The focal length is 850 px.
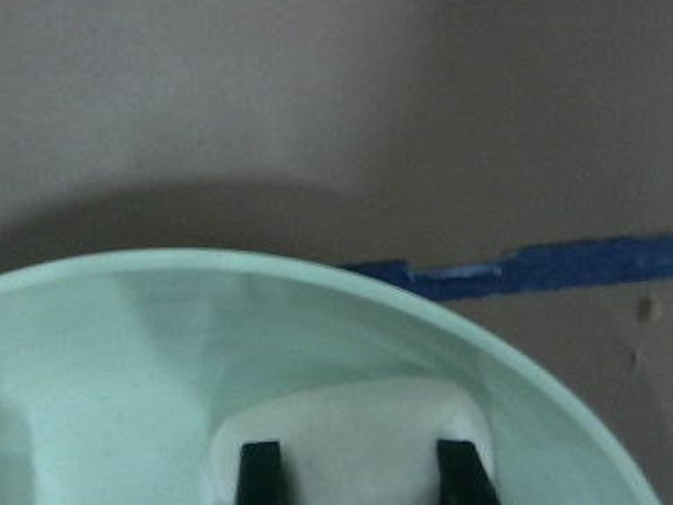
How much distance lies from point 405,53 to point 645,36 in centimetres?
4.6

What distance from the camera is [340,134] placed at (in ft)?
0.549

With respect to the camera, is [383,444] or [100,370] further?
[100,370]

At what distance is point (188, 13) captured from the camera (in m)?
0.157

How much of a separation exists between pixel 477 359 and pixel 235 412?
0.174ft

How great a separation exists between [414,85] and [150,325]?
7.3cm

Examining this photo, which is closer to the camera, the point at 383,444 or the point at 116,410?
the point at 383,444

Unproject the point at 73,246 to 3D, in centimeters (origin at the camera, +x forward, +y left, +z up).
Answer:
(17.7, 5.6, 0.1)

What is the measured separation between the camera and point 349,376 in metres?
0.181

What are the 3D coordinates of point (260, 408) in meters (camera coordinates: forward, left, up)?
(0.167, 0.015, -0.031)

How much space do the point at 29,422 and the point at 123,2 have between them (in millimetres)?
94

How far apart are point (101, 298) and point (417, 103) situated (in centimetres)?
7.5

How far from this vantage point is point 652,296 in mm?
183

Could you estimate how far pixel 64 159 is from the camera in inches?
6.63

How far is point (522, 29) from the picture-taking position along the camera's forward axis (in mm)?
159

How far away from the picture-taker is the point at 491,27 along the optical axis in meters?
0.159

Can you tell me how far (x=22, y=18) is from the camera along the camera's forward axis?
157 millimetres

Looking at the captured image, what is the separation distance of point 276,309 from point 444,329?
34mm

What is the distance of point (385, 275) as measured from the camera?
7.13 inches

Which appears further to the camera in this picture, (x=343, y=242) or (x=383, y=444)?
(x=343, y=242)

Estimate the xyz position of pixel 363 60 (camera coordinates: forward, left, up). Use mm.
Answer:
(161, -5, 37)
